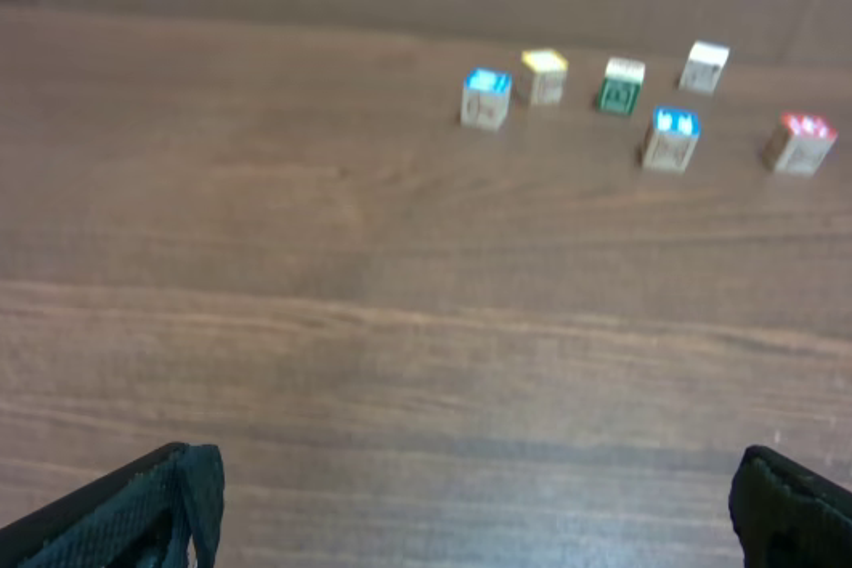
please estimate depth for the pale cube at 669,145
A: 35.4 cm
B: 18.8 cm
A

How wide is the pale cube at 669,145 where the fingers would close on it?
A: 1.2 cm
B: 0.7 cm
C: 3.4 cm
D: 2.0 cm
C

